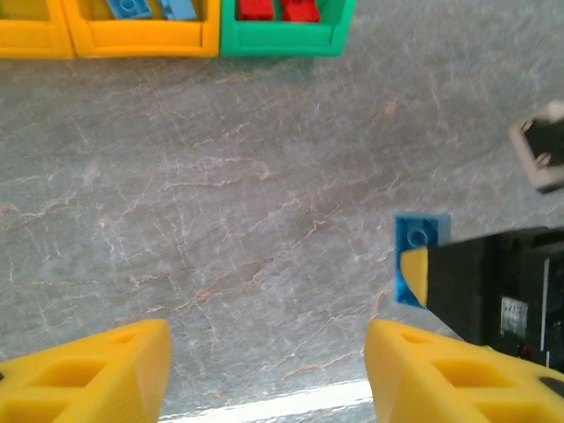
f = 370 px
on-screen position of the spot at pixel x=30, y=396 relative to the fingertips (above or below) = below
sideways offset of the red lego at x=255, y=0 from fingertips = 0.013 metres to the left
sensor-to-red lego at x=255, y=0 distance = 0.339 metres
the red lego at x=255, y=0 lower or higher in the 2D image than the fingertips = higher
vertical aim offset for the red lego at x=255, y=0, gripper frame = 0.093 metres up
